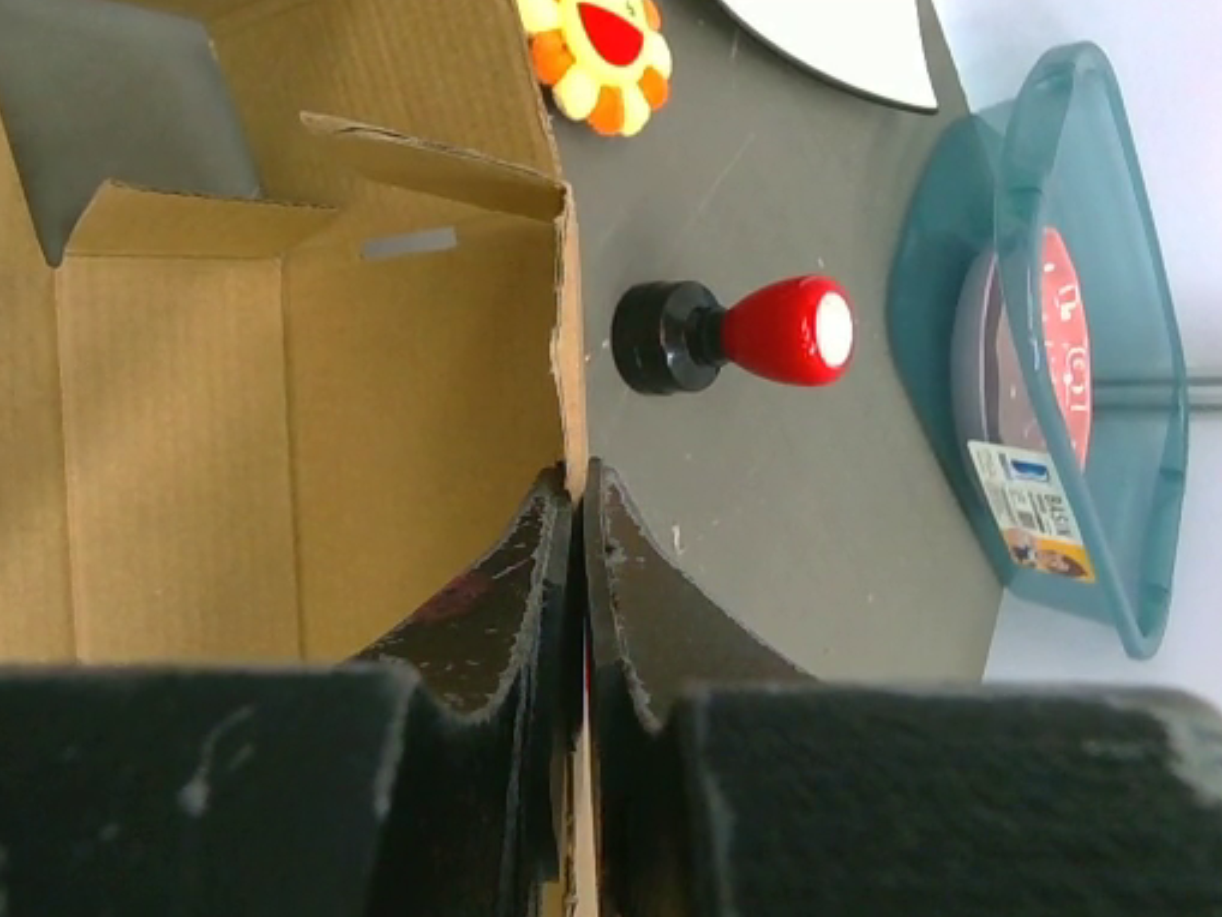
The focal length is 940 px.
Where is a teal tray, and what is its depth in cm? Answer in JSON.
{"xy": [1040, 162], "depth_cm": 44.7}
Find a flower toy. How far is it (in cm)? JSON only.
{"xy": [586, 6], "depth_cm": 29.7}
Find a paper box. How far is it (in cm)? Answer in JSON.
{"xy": [217, 438], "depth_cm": 21.4}
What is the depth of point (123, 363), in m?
0.20
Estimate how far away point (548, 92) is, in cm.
30.5
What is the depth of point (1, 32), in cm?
18.9
